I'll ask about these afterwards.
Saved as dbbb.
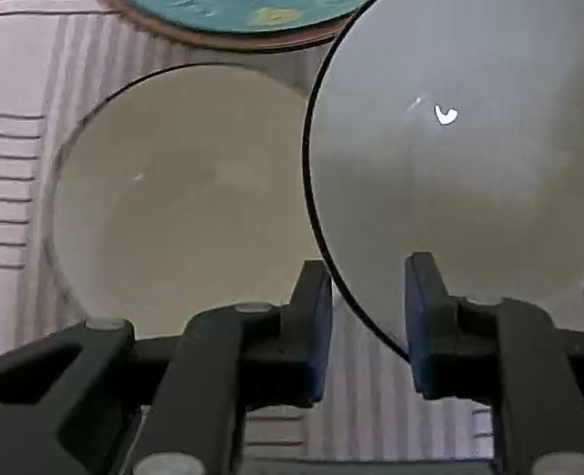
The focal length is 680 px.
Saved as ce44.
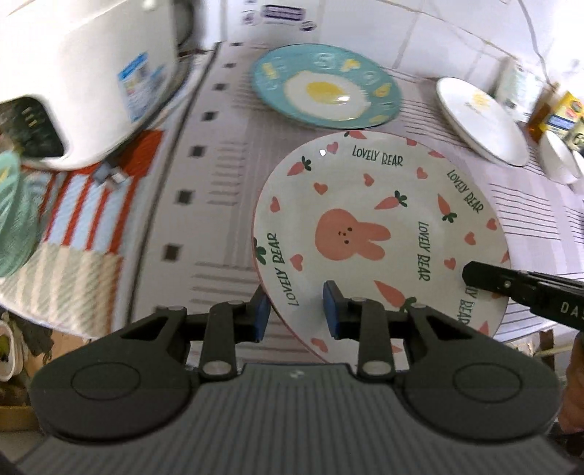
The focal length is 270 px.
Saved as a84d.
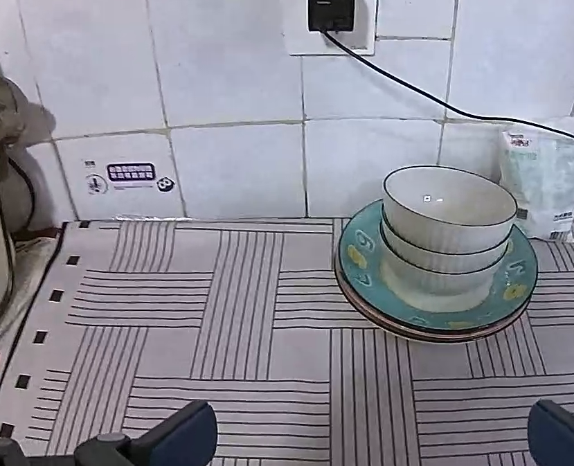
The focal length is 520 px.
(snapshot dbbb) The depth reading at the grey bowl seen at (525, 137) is 7 in.
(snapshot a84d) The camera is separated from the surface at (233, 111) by 22 in.
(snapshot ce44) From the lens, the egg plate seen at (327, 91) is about 13 in away.
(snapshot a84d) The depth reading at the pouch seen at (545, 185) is 20 in.
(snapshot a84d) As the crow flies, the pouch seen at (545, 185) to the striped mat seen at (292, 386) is 14 in.
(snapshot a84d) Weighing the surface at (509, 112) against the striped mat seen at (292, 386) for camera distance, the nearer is the striped mat seen at (292, 386).
